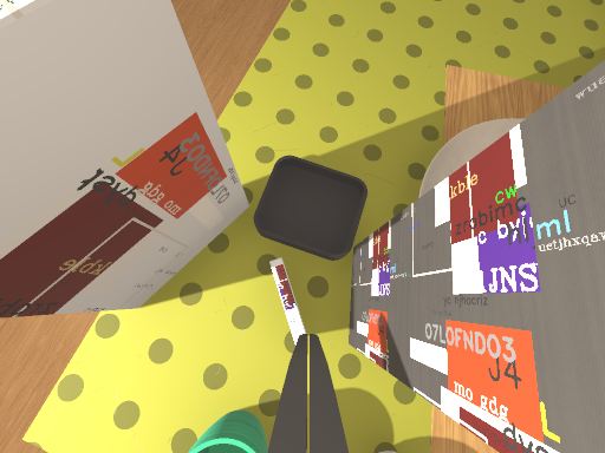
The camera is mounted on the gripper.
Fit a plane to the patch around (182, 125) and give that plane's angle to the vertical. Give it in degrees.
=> 0
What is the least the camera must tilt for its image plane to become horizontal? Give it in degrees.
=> 15
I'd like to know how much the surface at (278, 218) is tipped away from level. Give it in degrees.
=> 0
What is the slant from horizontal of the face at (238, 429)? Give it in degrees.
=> 87
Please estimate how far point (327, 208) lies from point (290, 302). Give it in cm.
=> 10
